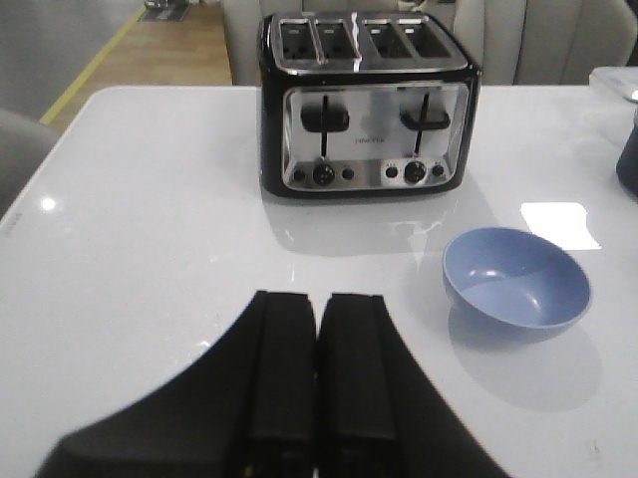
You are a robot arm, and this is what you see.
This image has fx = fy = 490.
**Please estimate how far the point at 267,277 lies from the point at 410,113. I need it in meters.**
0.247 meters

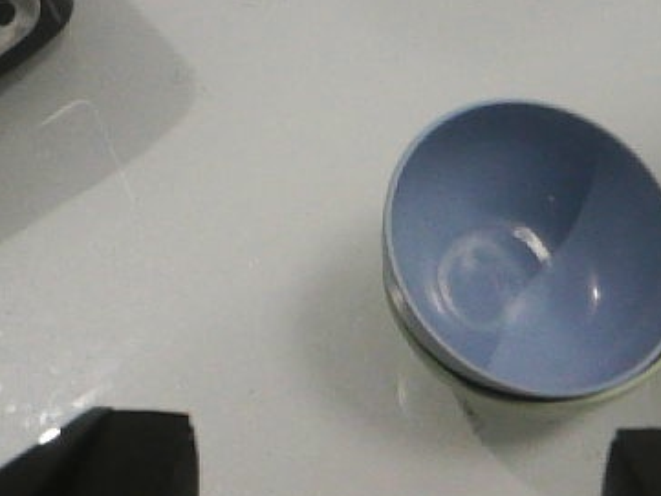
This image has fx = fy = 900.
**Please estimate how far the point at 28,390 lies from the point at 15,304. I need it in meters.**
0.050 meters

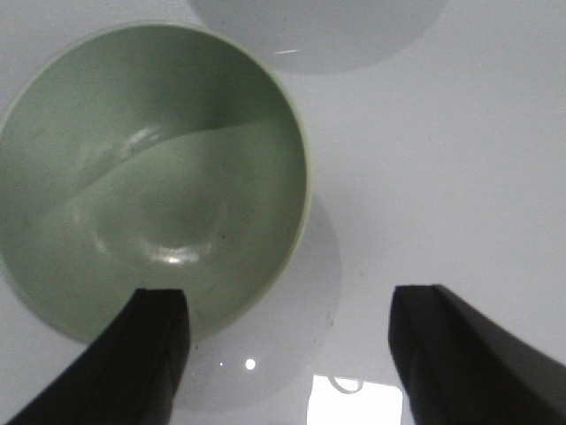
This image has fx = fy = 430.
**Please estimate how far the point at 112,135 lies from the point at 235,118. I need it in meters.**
0.071 meters

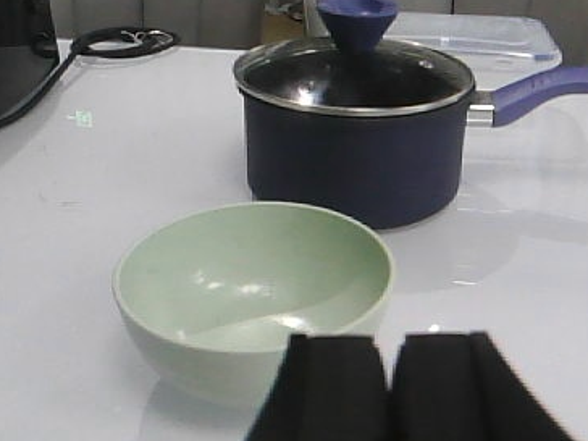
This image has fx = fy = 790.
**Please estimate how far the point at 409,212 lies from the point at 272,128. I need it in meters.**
0.110 meters

